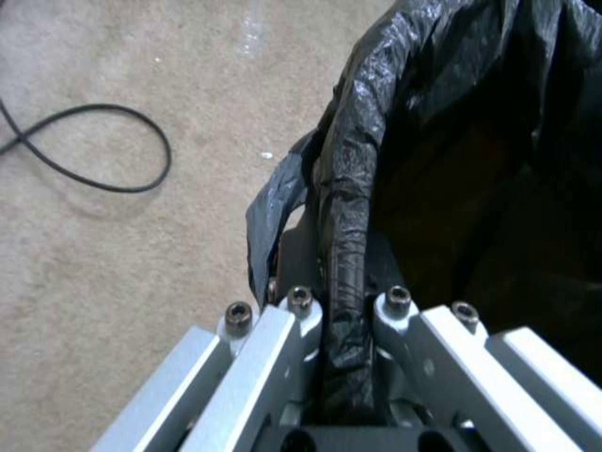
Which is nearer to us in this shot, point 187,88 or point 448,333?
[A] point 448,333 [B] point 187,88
[A]
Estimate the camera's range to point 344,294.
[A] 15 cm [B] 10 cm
[B]
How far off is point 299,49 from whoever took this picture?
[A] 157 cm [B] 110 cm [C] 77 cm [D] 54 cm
[C]
